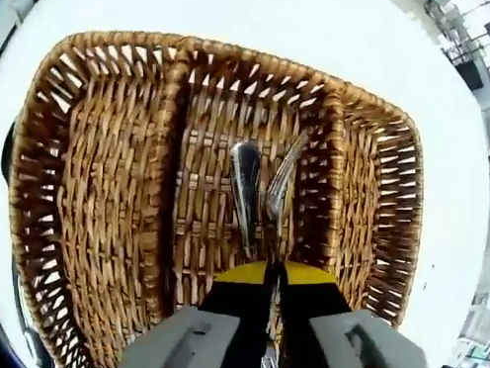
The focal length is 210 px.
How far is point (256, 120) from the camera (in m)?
0.132
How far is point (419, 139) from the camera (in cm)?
13.0
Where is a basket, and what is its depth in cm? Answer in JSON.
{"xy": [123, 220], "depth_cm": 9.7}
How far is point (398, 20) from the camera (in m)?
0.258
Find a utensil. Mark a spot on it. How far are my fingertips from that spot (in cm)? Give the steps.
Where the fingertips would meet: at (288, 254), depth ≈ 12.8 cm
Utensil: at (244, 154), depth ≈ 11.6 cm
Forward = object depth - fingertip depth = 11.6 - 12.8 = -1.2 cm
Right of the fingertips ≈ -2.6 cm
Down from the fingertips ≈ -6.4 cm
Distance = √(forward² + right² + down²) = √((-1.2)² + (-2.6)² + (-6.4)²) = 7.0 cm
